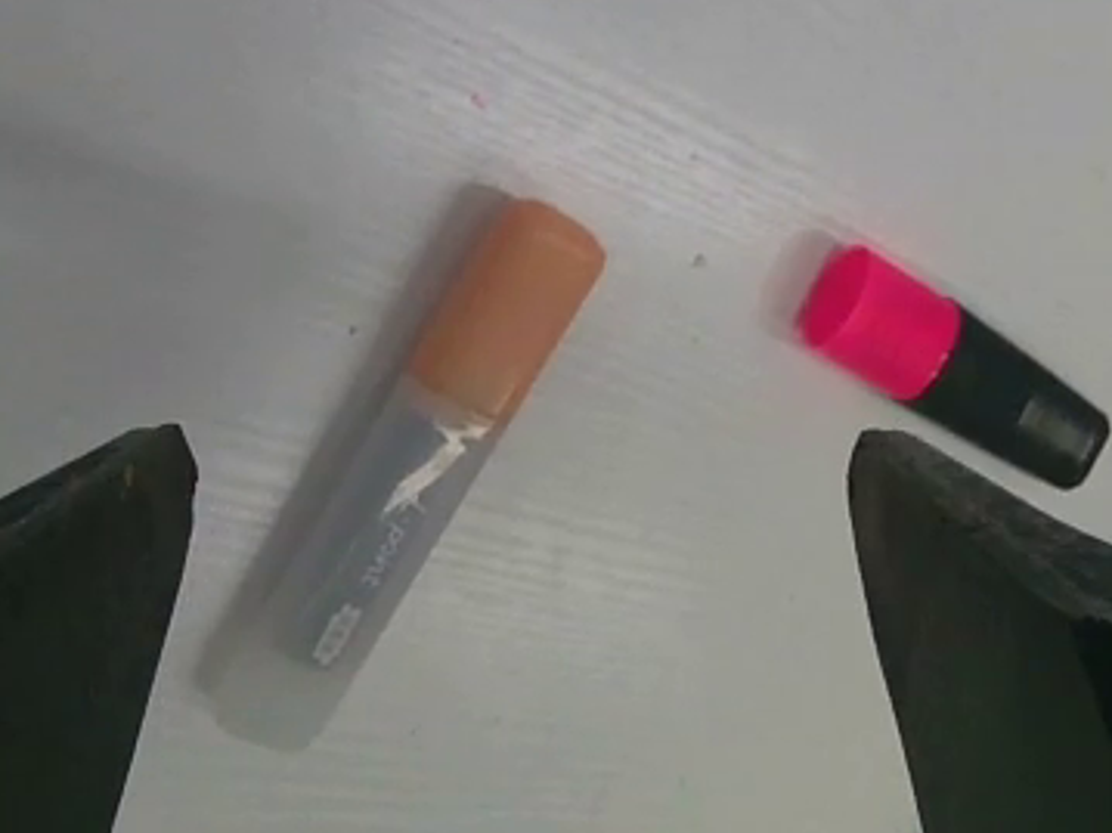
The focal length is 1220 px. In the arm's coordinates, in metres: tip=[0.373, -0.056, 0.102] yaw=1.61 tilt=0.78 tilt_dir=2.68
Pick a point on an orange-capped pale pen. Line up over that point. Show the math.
Orange-capped pale pen: at (410, 469)
Going straight down, the gripper lands at: (329, 309)
Gap right in the picture ≈ 0.014 m
Gap up in the picture ≈ -0.033 m
Picture right, in the arm's axes = (cos(yaw), sin(yaw)) = (cos(1.61), sin(1.61)) = (-0.039, 0.999)
Picture up, in the arm's axes = (-sin(yaw), cos(yaw)) = (-0.999, -0.039)
Move = gap right * picture right + gap up * picture up = 0.014 * (-0.039, 0.999) + (-0.033) * (-0.999, -0.039) = (0.032, 0.015) m
New position = tip + move = (0.373, -0.056) + (0.032, 0.015) = (0.405, -0.041) m
Distance to move = sqrt(0.032^2 + 0.015^2) = 0.035 m
Lined up already (within 0.02 m)? 0.035 >= 0.02, so no
